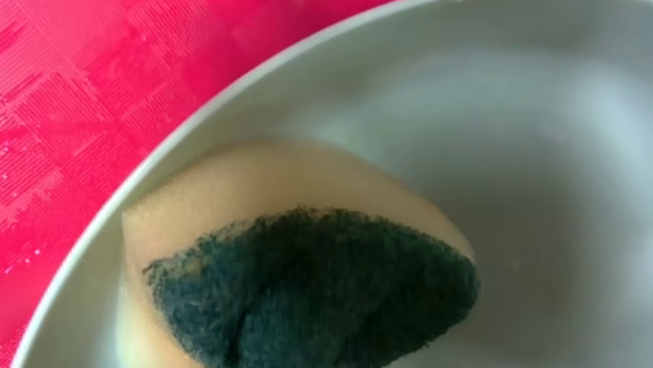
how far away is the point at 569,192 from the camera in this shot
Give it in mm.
Roughly 111 mm from the viewpoint.

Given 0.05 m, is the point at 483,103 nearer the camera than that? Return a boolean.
False

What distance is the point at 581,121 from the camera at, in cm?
Around 10.9 cm.

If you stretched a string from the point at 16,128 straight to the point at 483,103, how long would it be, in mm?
Looks like 86 mm.

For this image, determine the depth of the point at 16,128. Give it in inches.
3.1 in from the camera.

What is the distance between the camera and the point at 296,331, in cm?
That's 8.0 cm.

